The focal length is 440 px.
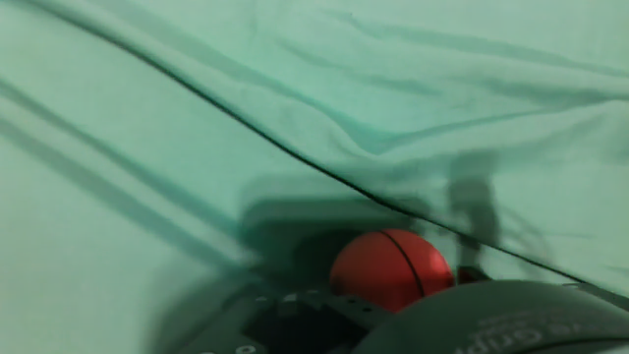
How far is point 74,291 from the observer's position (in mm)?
213

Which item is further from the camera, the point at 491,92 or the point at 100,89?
the point at 491,92

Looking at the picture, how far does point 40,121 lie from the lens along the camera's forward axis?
0.206 metres

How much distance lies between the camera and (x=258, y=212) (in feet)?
0.742

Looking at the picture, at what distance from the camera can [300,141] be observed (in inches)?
8.42

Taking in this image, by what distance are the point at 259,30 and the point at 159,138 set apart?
0.072 meters

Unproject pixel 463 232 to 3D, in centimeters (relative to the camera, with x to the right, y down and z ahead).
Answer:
(7.8, 2.9, 24.3)

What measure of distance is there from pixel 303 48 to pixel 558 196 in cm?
16.4

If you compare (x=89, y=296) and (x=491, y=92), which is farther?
(x=491, y=92)

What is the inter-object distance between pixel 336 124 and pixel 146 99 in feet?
0.301

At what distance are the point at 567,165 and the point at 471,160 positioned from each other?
61 millimetres

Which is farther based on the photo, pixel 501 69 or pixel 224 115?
pixel 501 69

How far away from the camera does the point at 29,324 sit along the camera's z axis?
0.211 m

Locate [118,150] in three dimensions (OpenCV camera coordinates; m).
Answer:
(-0.096, -0.013, 0.213)

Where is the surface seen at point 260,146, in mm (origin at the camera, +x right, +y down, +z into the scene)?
(-30, -17, 224)

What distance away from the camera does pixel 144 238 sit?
0.217m

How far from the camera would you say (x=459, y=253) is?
0.247m

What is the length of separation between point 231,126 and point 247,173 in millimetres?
25

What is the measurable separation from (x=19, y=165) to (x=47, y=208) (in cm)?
2.3

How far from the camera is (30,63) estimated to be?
0.204 meters

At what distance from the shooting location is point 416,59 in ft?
0.778
